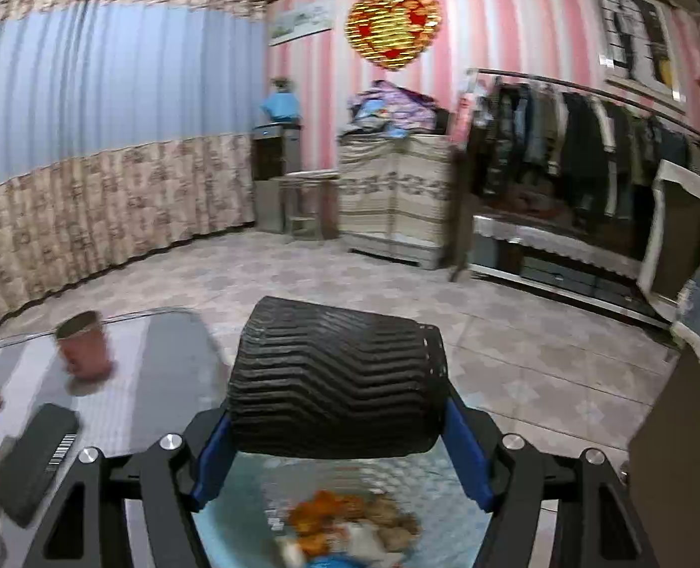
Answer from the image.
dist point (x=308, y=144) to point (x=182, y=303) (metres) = 1.89
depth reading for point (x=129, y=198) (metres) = 1.92
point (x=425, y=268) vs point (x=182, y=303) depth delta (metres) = 0.49
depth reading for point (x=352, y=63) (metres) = 2.14
